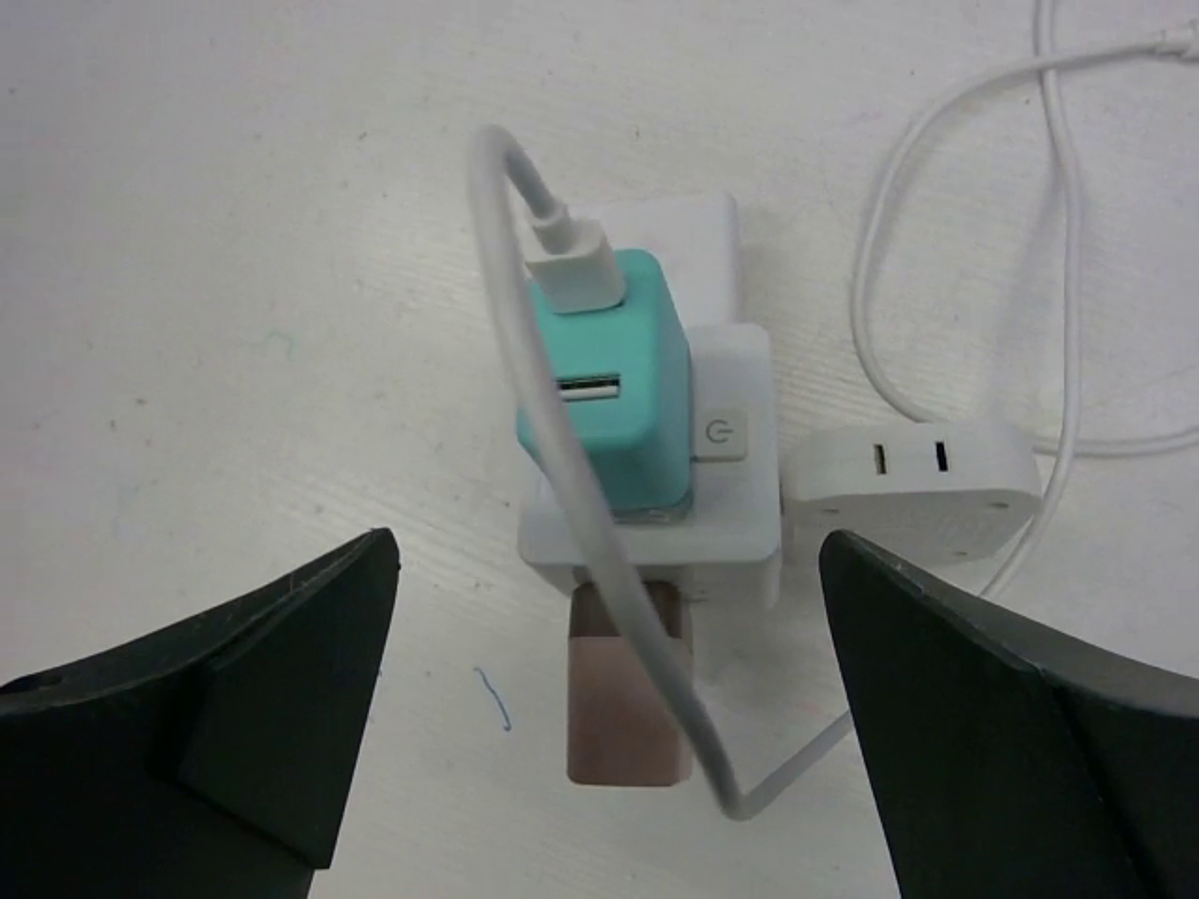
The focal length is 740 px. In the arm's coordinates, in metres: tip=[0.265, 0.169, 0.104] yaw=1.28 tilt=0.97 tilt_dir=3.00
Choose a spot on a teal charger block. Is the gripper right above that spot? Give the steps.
Teal charger block: at (622, 356)
Where the gripper would land: (619, 547)
Offset right in the image ≈ 0.008 m
Offset up in the image ≈ 0.034 m
Image right, in the arm's axes = (cos(yaw), sin(yaw)) = (cos(1.28), sin(1.28)) = (0.287, 0.958)
Image up, in the arm's axes = (-sin(yaw), cos(yaw)) = (-0.958, 0.287)
Move = offset right × image right + offset up × image up = 0.008 × (0.287, 0.958) + 0.034 × (-0.958, 0.287) = (-0.030, 0.017) m
Goal = tip + move = (0.265, 0.169) + (-0.030, 0.017) = (0.235, 0.186) m
Length of the move = √((-0.030)² + 0.017²) = 0.034 m
Lined up (within 0.02 m)? 0.034 ≥ 0.02, so no
